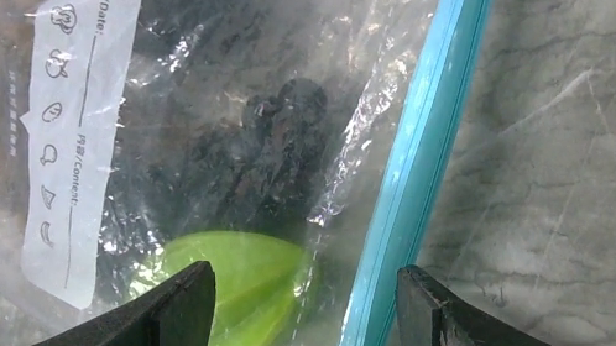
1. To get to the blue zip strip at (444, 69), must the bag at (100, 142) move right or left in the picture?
right
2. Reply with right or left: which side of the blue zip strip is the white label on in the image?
left
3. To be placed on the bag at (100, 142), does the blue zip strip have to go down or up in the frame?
down
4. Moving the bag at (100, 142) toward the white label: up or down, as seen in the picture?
up
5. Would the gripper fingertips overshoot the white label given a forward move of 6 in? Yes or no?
yes
